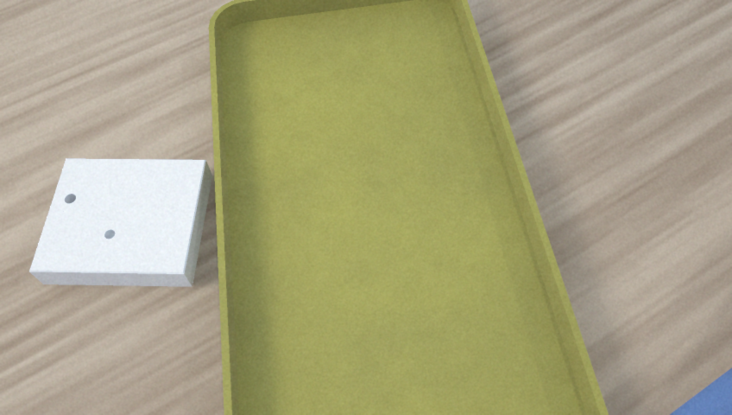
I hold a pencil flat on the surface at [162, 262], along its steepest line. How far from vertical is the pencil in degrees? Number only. 90
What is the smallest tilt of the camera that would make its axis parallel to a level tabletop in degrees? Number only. 59
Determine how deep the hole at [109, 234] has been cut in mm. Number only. 3
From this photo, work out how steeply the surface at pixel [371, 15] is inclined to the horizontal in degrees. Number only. 0
